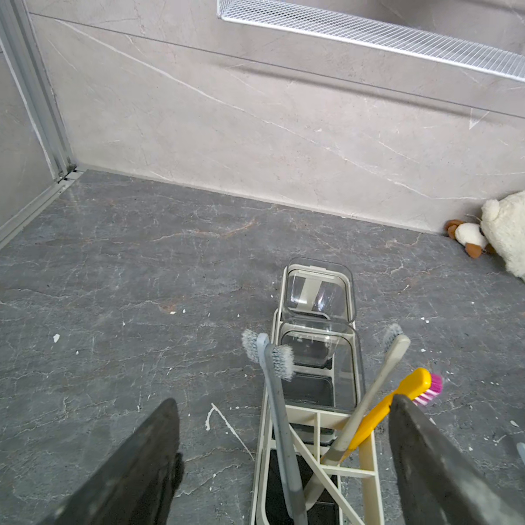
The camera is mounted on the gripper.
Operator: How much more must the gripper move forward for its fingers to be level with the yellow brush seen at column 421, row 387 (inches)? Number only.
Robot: 2.4
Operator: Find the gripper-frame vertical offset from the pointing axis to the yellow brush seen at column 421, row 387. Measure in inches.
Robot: 2.3 down
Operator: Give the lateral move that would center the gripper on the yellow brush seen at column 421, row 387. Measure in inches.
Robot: 3.2 right
